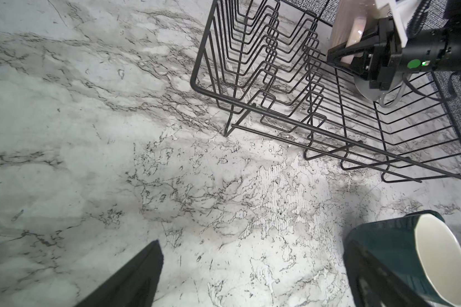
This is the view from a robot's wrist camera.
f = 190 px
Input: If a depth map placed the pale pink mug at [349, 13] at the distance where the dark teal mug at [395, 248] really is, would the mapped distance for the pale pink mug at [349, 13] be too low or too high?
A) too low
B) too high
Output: A)
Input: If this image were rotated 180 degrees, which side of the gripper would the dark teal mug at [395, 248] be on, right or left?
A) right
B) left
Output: B)
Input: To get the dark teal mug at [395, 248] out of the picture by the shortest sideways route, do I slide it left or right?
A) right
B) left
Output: A)
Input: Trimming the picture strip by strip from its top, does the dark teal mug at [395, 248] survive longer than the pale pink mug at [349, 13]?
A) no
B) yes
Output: B)
